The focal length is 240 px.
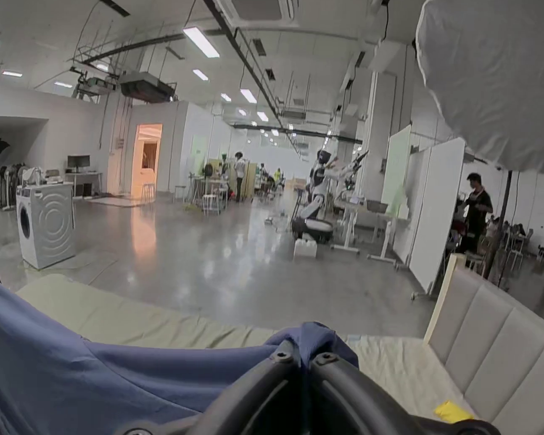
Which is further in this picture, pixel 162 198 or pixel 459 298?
pixel 162 198

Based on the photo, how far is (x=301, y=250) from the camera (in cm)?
330.3

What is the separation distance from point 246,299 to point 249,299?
27mm

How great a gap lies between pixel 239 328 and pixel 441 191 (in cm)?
255.1

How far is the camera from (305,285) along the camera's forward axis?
2.399m

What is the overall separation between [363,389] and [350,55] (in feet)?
22.879

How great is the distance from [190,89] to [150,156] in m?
2.443

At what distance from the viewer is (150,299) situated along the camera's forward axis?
179.8cm

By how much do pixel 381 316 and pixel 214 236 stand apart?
284.0cm

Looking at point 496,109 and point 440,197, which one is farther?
point 440,197

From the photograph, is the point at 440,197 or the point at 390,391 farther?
the point at 440,197

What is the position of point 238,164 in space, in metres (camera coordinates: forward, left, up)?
(6.742, 0.960, 1.527)

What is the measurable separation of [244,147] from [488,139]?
6968 millimetres

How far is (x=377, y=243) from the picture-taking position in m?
4.270

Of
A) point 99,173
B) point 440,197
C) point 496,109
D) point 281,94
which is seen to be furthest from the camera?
point 281,94

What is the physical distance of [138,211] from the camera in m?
5.011

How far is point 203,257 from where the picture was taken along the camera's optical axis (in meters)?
2.928

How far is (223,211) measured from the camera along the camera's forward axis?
5.839 m

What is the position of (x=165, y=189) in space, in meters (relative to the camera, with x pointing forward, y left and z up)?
(6.784, 3.226, 0.881)

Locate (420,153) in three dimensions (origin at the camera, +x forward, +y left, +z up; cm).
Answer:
(308.5, -220.8, 103.7)

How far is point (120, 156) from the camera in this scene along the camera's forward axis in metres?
6.631

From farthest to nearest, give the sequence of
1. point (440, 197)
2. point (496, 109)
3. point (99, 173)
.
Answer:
point (99, 173) → point (440, 197) → point (496, 109)

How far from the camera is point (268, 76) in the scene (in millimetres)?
6827
